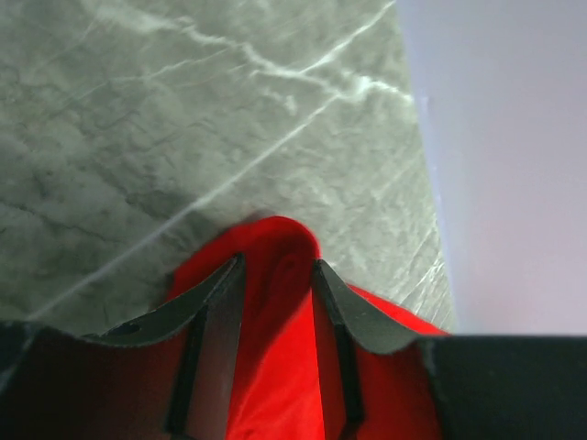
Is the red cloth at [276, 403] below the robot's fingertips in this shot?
Yes.
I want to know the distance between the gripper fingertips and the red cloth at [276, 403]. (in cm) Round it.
About 10 cm.
